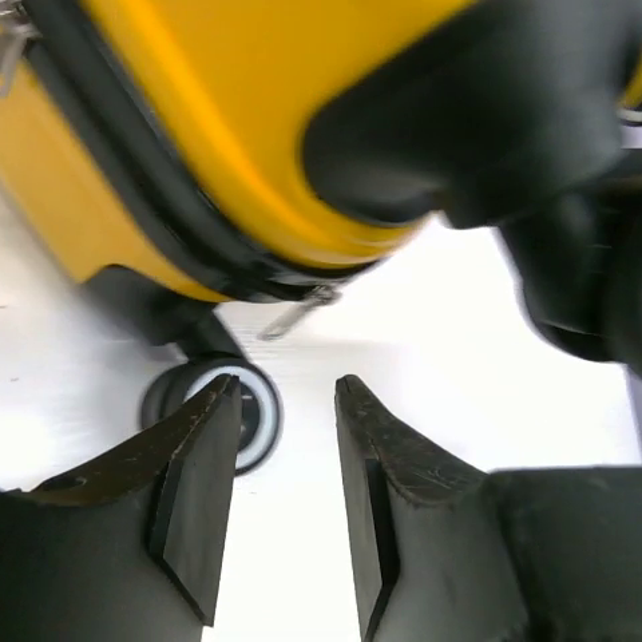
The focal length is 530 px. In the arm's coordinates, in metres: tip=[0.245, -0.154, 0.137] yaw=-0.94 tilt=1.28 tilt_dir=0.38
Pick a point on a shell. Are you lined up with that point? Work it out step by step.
Shell: pixel (213, 134)
Going straight down, the gripper lands at: (120, 427)
Gap right in the image ≈ -0.040 m (as if seen from straight overhead; perspective puts the point's pixel right of the landing spot)
Gap up in the image ≈ 0.052 m
Image right, in the arm's axes = (cos(yaw), sin(yaw)) = (cos(-0.94), sin(-0.94)) = (0.590, -0.808)
Image up, in the arm's axes = (-sin(yaw), cos(yaw)) = (0.808, 0.590)
Move = gap right × image right + gap up × image up = -0.040 × (0.590, -0.808) + 0.052 × (0.808, 0.590) = (0.018, 0.063) m
New position = tip + move = (0.245, -0.154) + (0.018, 0.063) = (0.263, -0.091) m
Length of the move = √(0.018² + 0.063²) = 0.066 m
Lined up (within 0.02 m)? 0.066 ≥ 0.02, so no
